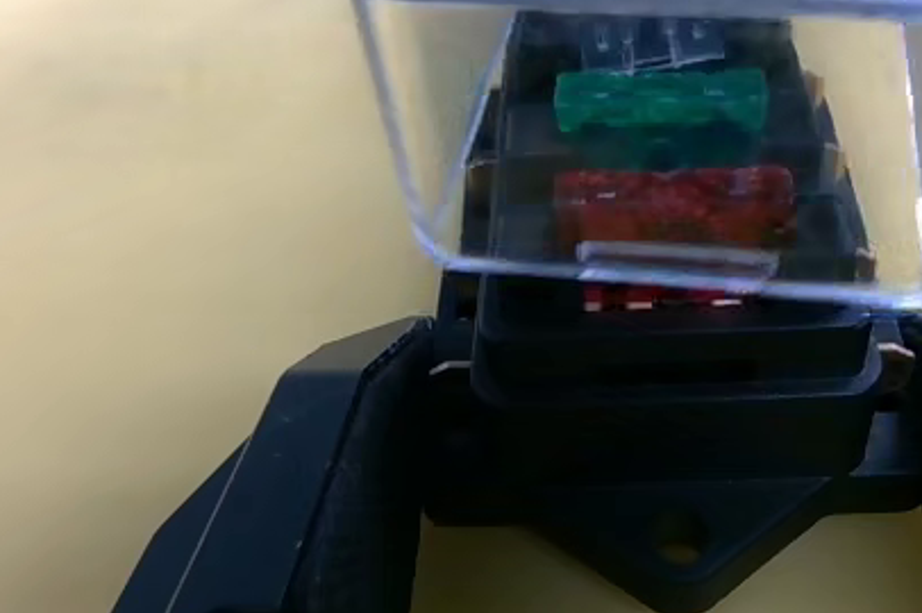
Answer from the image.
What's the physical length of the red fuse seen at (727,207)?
2.1 centimeters
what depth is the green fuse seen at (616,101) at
8.4 centimeters
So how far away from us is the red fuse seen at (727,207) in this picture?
8.0 centimeters
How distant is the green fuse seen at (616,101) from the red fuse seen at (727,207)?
1.5 centimeters
